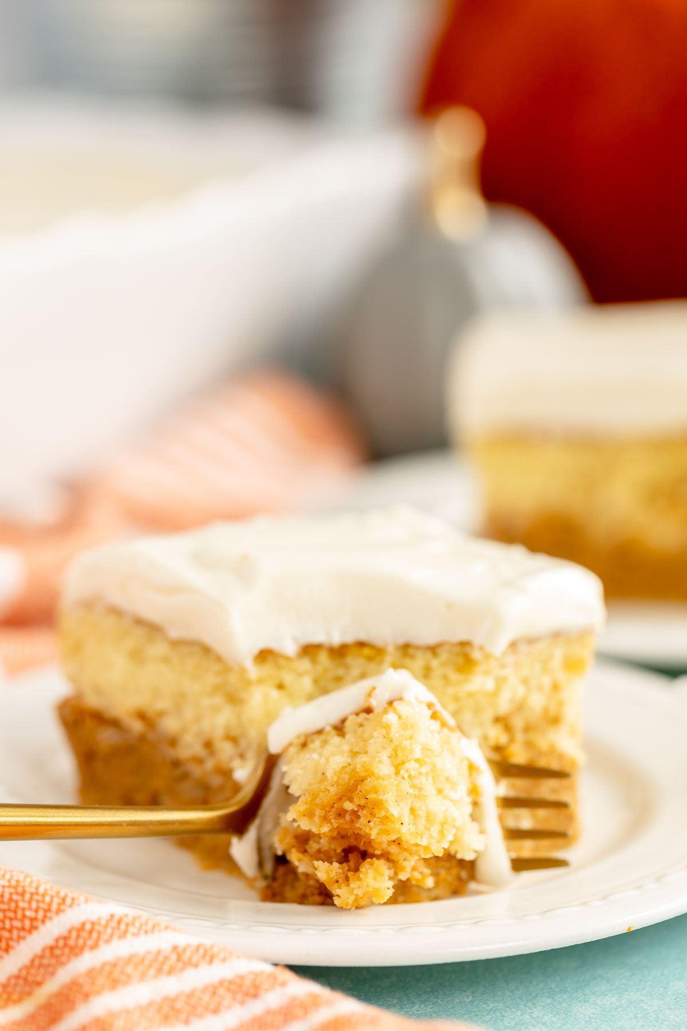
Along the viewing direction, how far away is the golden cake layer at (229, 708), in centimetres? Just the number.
34.6
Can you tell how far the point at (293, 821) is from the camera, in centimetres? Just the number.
32.6
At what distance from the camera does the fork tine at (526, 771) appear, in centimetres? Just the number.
34.7
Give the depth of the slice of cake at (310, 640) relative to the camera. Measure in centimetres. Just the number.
34.3
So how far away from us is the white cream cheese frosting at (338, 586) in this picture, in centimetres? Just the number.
34.4
